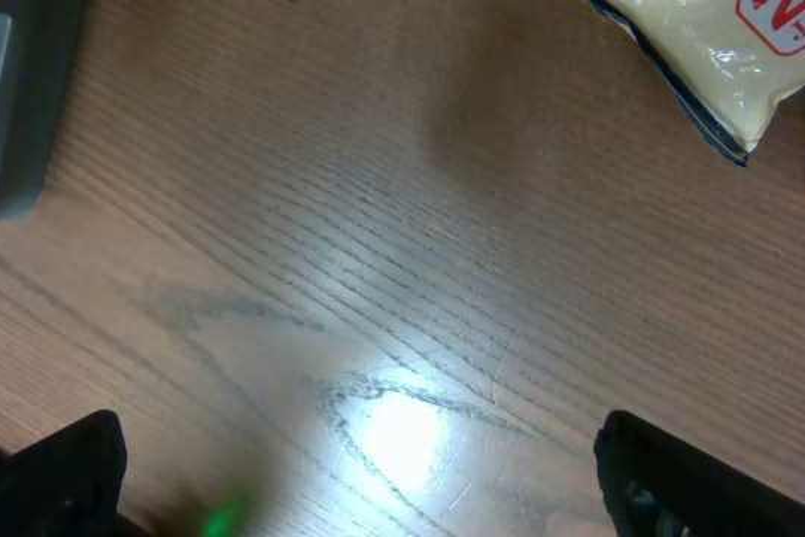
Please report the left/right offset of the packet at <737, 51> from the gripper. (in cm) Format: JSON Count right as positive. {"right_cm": 10.5}
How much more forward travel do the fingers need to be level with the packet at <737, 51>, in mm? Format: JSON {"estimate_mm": 74}
